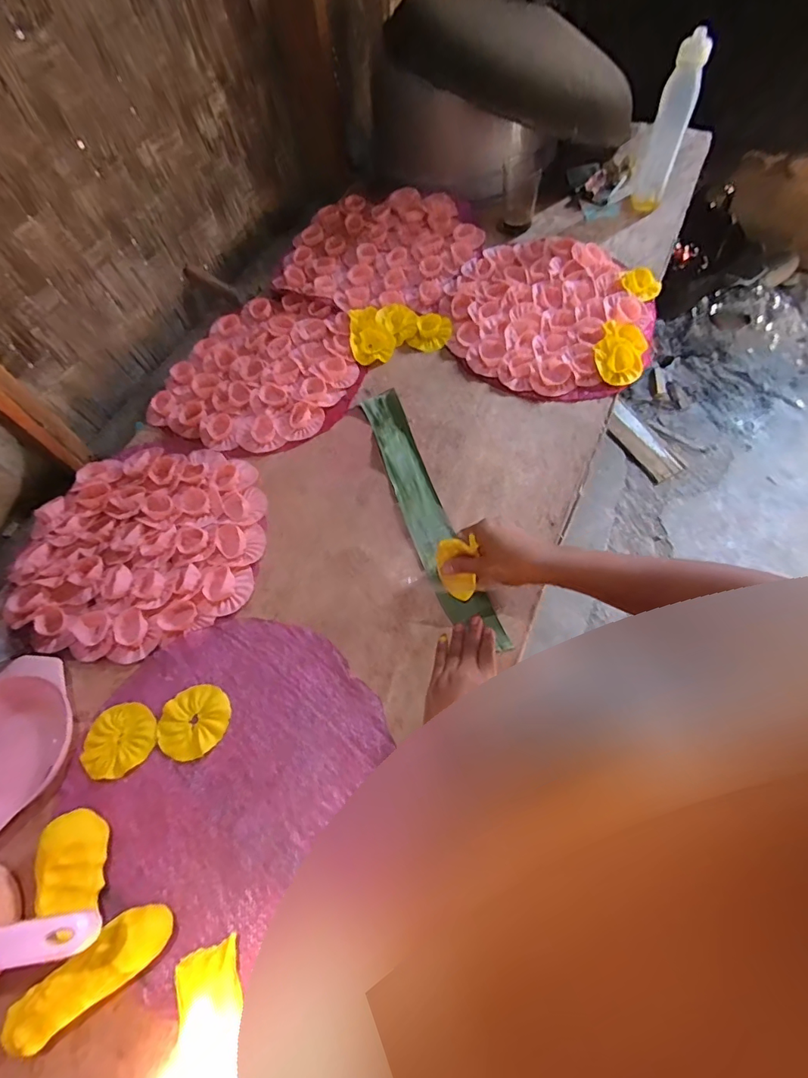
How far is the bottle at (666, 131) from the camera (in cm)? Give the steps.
Endpoints: (703, 26), (640, 213)
True span ≈ 32.1 cm
Span in the image = √((703 - 640)² + (213 - 26)²) = 197 px
Focal length ≈ 470 px
Distance from the camera = focal length · true span / span in the image = 470 · 32.1 / 197 = 76.6 cm
